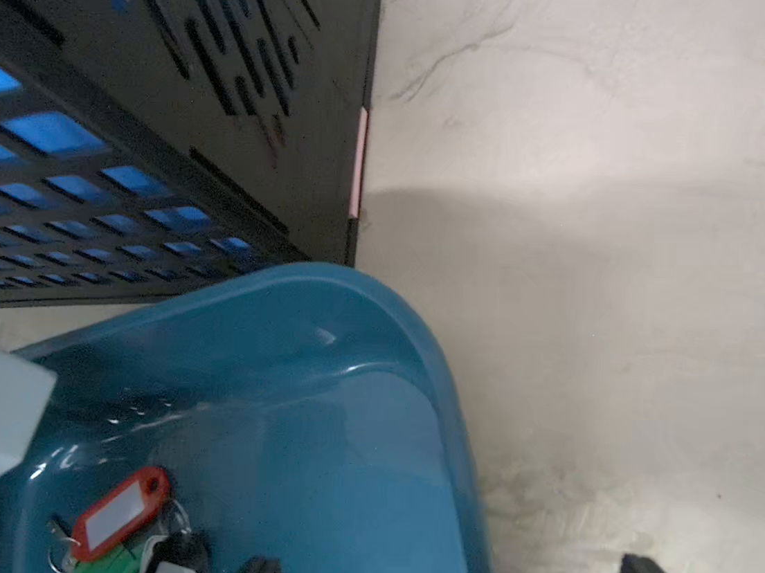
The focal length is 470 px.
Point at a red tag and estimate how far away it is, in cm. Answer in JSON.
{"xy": [133, 500], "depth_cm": 20.3}
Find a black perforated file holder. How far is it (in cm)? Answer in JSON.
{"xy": [78, 91], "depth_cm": 10.0}
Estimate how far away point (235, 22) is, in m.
0.140
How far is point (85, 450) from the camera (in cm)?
22.4
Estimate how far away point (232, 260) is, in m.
0.186
